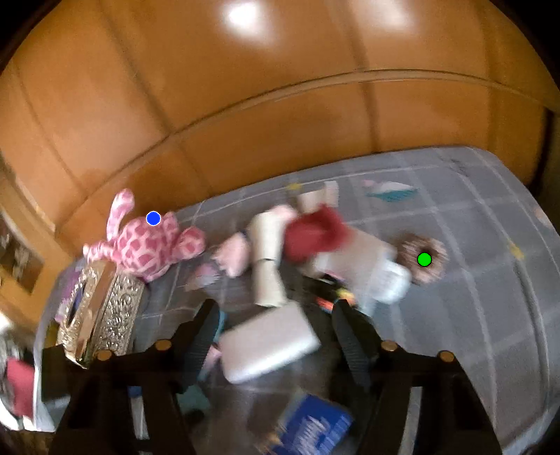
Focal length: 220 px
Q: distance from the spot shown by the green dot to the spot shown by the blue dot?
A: 15.1 inches
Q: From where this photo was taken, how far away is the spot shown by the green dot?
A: 7.8 inches
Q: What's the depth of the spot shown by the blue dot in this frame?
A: 12.2 inches
